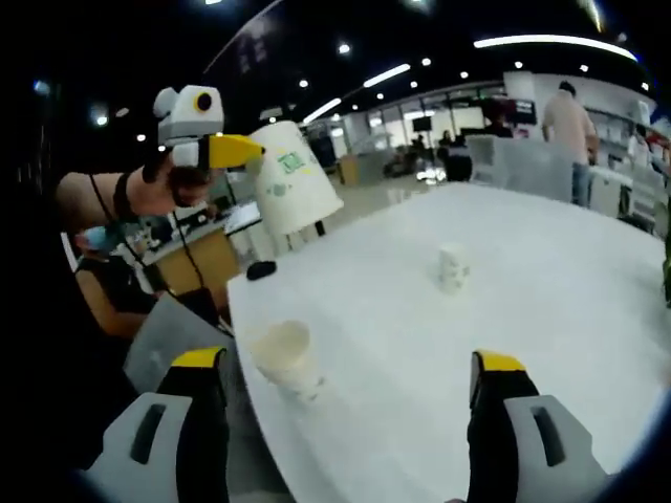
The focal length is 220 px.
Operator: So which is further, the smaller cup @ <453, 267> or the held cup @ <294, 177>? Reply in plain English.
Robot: The more distant is the smaller cup.
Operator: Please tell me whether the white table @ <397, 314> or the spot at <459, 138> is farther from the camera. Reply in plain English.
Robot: I'd go with the spot at <459, 138>.
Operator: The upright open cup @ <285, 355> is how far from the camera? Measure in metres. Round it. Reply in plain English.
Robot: The depth is 0.21 m.
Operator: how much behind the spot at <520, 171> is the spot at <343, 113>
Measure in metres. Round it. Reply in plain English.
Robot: The spot at <343, 113> sits 4.24 m further back.
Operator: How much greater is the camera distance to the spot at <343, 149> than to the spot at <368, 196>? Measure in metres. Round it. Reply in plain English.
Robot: Around 0.86 m deeper.
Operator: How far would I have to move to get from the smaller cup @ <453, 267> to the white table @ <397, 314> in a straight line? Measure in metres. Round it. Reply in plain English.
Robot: It's about 0.12 m.
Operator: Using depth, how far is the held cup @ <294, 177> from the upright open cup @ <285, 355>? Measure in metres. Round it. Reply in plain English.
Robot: That's roughly 0.17 m.
